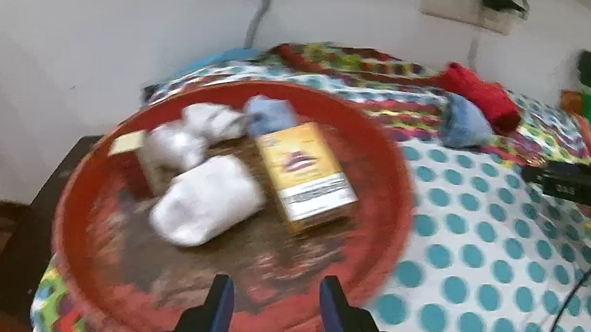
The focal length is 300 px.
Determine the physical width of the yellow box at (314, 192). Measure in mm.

57 mm

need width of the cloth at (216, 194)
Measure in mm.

55 mm

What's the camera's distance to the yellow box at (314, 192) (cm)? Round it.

23 cm

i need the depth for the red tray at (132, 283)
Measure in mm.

218 mm

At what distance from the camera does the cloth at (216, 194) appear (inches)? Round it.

9 in

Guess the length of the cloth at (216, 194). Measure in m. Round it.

0.09 m

